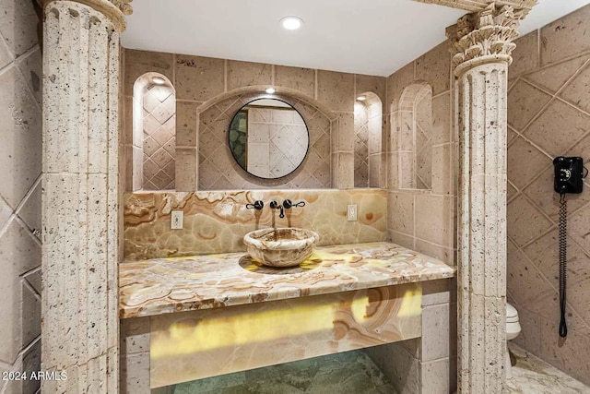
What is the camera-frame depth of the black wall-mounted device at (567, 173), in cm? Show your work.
Edges: (569, 156), (569, 194)
Physical size across the line of sight ≈ 21.7 cm
Size in the image = 194 - 156 = 38 px
Focal length ≈ 280 px
Depth = focal length · physical size / size in the image = 280 · 21.7 / 38 = 159.9 cm
